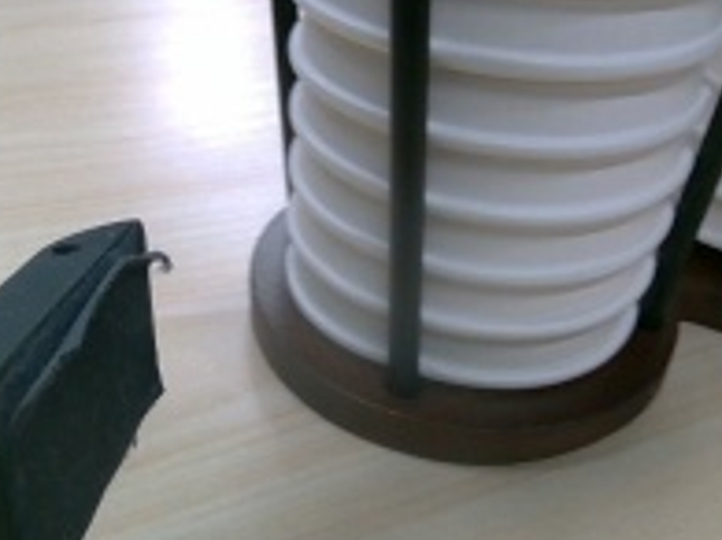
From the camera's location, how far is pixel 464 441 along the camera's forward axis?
0.167 metres

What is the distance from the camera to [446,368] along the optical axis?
0.170 metres

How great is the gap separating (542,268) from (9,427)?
11.0 cm

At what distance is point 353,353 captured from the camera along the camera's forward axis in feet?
0.583

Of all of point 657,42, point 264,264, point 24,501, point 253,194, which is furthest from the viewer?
point 253,194

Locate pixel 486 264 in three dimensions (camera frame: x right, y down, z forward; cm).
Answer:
(2.4, -0.1, 15.4)

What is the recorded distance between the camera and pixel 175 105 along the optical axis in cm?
30.2

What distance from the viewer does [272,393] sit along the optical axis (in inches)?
7.25

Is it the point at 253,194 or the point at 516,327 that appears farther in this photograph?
the point at 253,194

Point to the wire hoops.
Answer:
(405, 83)

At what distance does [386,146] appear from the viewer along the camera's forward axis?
0.147 meters

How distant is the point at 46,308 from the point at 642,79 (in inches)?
4.11

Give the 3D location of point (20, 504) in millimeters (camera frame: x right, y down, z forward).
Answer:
(-28, 20, 69)

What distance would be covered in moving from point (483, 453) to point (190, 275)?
0.306 feet

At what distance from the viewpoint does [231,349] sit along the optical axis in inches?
7.69

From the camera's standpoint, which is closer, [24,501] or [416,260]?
[24,501]

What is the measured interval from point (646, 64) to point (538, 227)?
0.113 ft

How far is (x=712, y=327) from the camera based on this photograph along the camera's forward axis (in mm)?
211
